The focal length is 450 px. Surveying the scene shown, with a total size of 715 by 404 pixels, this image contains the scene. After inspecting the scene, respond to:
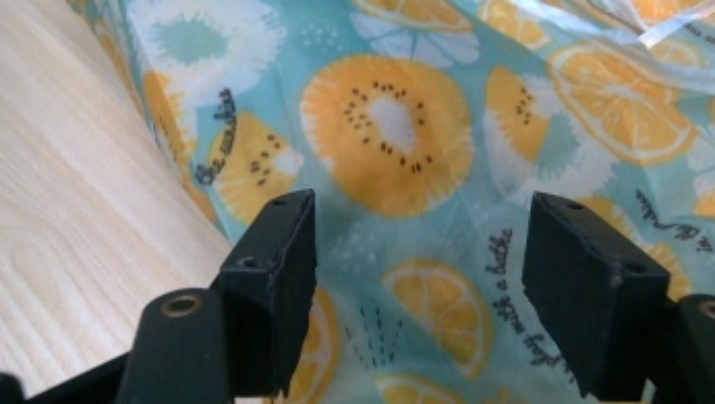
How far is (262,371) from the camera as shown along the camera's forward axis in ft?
0.225

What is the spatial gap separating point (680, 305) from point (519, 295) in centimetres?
5.1

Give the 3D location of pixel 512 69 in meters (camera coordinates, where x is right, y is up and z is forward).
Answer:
(0.052, 0.045, 0.148)

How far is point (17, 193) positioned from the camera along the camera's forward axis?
19.5 cm

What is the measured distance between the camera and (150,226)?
18.0 centimetres

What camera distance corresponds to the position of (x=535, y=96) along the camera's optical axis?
144 mm

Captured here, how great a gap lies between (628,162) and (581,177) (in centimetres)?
2.1

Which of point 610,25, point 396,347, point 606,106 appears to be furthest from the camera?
point 610,25

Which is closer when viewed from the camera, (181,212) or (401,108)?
(401,108)

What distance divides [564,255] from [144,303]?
5.71 inches

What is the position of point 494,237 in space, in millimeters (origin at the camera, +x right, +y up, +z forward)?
(36, -9, 117)

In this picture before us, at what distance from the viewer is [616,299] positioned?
0.068 metres

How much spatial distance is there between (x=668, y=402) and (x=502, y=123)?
0.306 ft

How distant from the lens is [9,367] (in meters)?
0.163

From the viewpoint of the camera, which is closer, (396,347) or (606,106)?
(396,347)

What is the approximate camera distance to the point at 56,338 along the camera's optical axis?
16.5 cm

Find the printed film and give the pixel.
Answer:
[405,150]

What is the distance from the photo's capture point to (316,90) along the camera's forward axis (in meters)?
0.134
